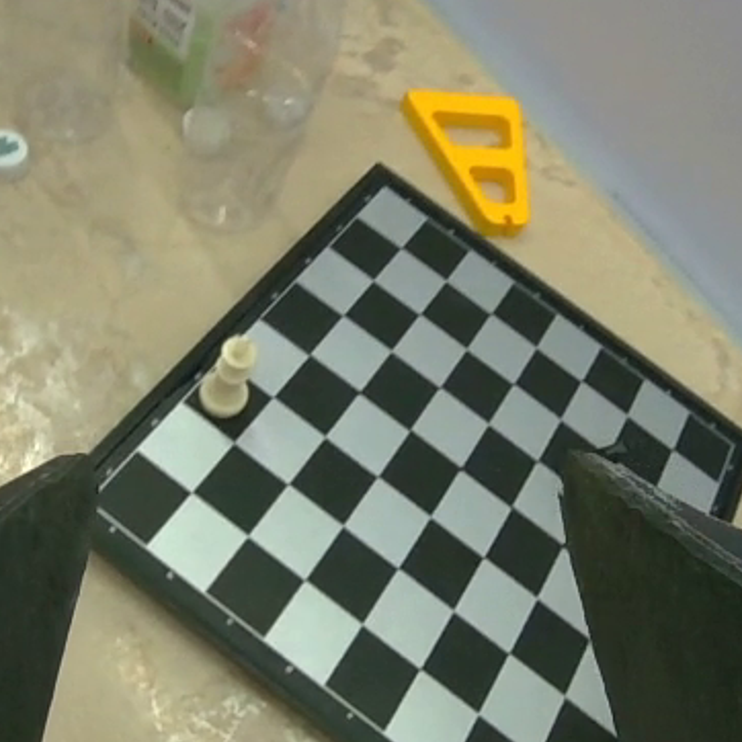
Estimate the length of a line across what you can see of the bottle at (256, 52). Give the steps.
Physical size ≈ 5.7 cm
Opposite edges: (219, 38), (326, 79)
Size in pixels = sqrt((326 - 219)^2 + (79 - 38)^2) = 115 px
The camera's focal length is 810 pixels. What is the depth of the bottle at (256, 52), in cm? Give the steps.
Distance from the camera = focal length * physical size / size in pixels = 810 * 5.7 / 115 = 40.1 cm
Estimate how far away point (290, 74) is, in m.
0.399
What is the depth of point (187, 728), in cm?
37.2
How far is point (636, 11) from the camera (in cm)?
57.9
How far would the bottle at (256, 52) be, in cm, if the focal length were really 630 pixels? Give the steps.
Distance from the camera = focal length * physical size / size in pixels = 630 * 5.7 / 115 = 31.2 cm
